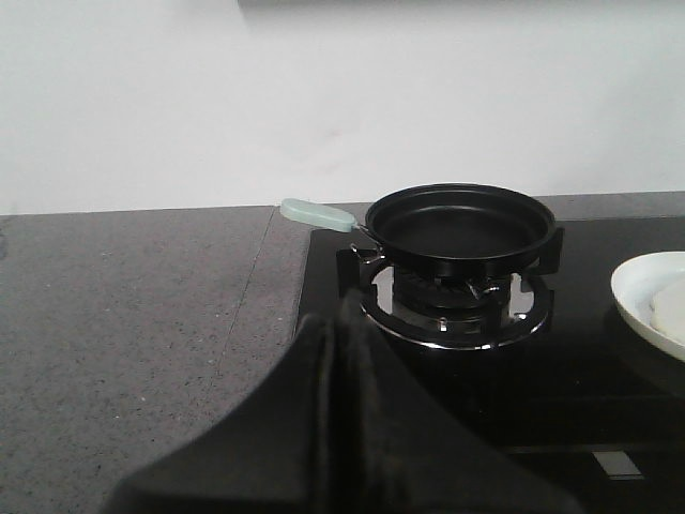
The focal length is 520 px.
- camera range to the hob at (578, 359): 425 millimeters.
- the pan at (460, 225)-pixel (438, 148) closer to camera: The pan at (460, 225).
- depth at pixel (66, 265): 626 millimeters.
